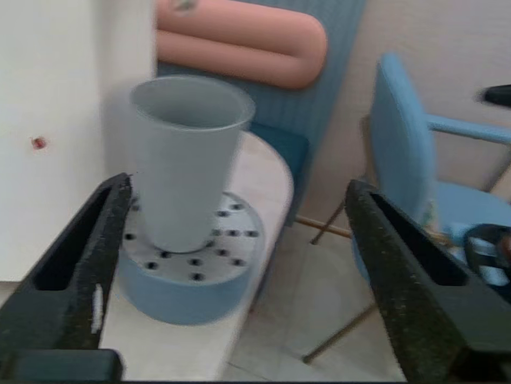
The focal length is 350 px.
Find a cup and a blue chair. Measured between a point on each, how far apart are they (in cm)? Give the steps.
Cup: at (189, 163), depth ~ 21.5 cm
Blue chair: at (406, 163), depth ~ 61.5 cm
Gap in the image plane ~ 36.8 cm
Depth gap = 61.5 - 21.5 = 40.0 cm
Straight-line distance = sqrt(gap in the image plane**2 + depth gap**2) = sqrt(36.8**2 + 40.0**2) = 54.4 cm
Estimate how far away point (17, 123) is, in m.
0.204
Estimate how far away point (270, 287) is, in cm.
122.4
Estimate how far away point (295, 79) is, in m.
1.081
